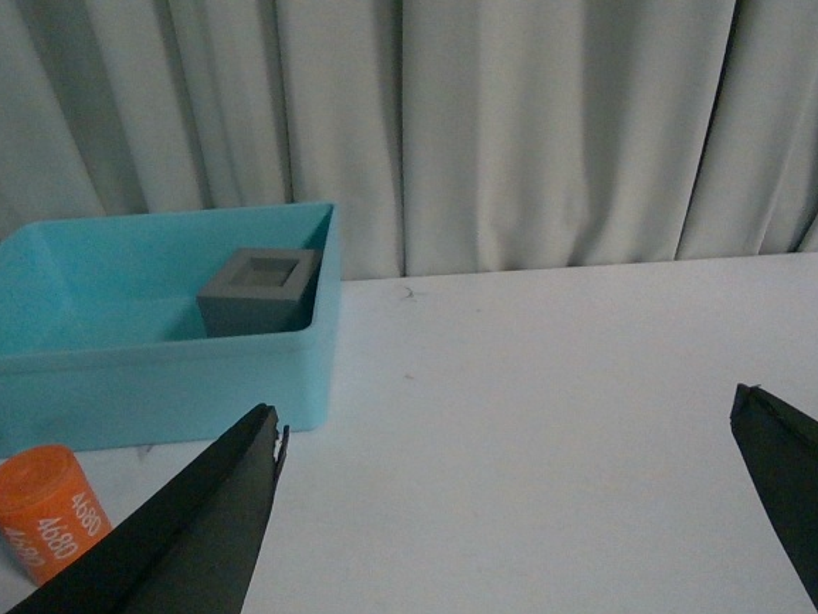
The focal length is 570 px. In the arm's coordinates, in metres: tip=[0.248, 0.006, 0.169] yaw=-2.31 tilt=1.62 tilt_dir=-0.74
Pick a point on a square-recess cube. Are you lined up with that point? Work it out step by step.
Square-recess cube: pixel (261, 292)
Going straight down, the gripper lands: below the image
Error right in the image ≈ -0.163 m
Error up in the image ≈ 0.340 m
Image right, in the arm's axes = (cos(yaw), sin(yaw)) = (cos(-2.31), sin(-2.31)) = (-0.674, -0.739)
Image up, in the arm's axes = (-sin(yaw), cos(yaw)) = (0.739, -0.674)
Move = error right × image right + error up × image up = -0.163 × (-0.674, -0.739) + 0.340 × (0.739, -0.674) = (0.361, -0.109) m
New position = tip + move = (0.248, 0.006) + (0.361, -0.109) = (0.609, -0.103) m
Distance to move = √(0.361² + (-0.109)²) = 0.377 m
Lined up (within 0.02 m)? 0.377 ≥ 0.02, so no
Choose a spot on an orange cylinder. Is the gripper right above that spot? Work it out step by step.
Orange cylinder: pixel (44, 508)
Going straight down, the gripper lands: below the image
Error right in the image ≈ -0.234 m
Error up in the image ≈ 0.140 m
Image right, in the arm's axes = (cos(yaw), sin(yaw)) = (cos(-2.31), sin(-2.31)) = (-0.674, -0.739)
Image up, in the arm's axes = (-sin(yaw), cos(yaw)) = (0.739, -0.674)
Move = error right × image right + error up × image up = -0.234 × (-0.674, -0.739) + 0.140 × (0.739, -0.674) = (0.261, 0.079) m
New position = tip + move = (0.248, 0.006) + (0.261, 0.079) = (0.509, 0.085) m
Distance to move = √(0.261² + 0.079²) = 0.273 m
Lined up (within 0.02 m)? 0.273 ≥ 0.02, so no
